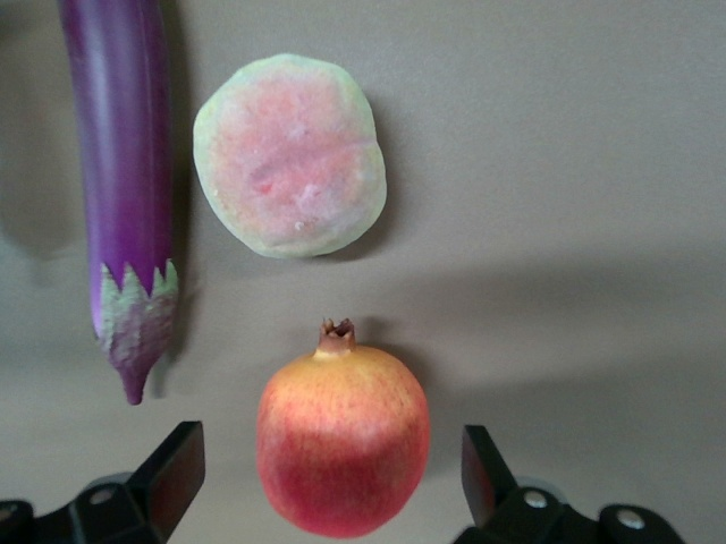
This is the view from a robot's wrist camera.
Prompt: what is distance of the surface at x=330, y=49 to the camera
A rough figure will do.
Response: 8 inches

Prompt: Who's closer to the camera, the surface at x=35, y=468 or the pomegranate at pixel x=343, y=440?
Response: the pomegranate at pixel x=343, y=440

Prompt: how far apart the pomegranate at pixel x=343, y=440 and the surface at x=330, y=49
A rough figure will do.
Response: 7 inches

